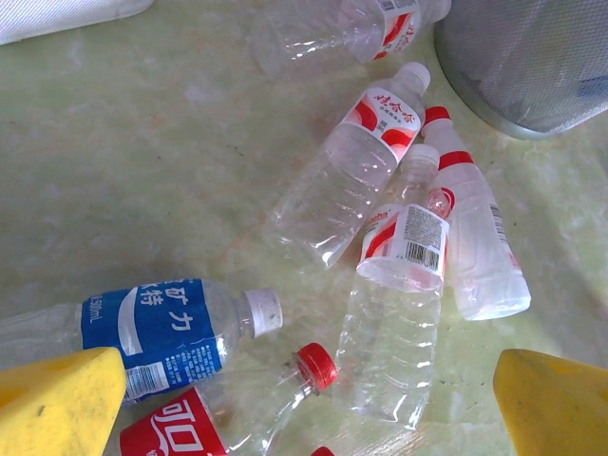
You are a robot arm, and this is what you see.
Q: Tell me: the white-capped bottle at (152, 328) or the point at (555, 28), which is nearer the camera? Use a full sentence.
A: Depth-wise, of the white-capped bottle at (152, 328) and the point at (555, 28), the nearer is the white-capped bottle at (152, 328).
Q: distance from camera to the point at (356, 32)? A rough figure will do. Use a full sentence.
A: The camera depth at the point at (356, 32) is 34 cm.
Q: Which is more close to camera, the red-capped cola bottle at (228, 418) or the point at (309, 332)? Use a full sentence.
A: Between the red-capped cola bottle at (228, 418) and the point at (309, 332), the one that comes first in depth is the red-capped cola bottle at (228, 418).
Q: Which would the camera see as farther away: the point at (267, 68) or the point at (206, 201)? Use a full sentence.
A: Of the point at (267, 68) and the point at (206, 201), the one farther from the camera is the point at (267, 68).
Q: Depth reading at the point at (98, 411)? A rough figure will do. Use a full sentence.
A: The camera depth at the point at (98, 411) is 8 cm.
